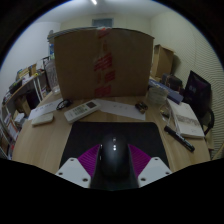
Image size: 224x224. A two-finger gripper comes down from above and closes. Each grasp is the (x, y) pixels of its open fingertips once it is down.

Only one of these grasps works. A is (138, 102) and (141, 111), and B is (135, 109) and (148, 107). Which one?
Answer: B

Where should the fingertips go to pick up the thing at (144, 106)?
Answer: [[133, 111], [149, 106]]

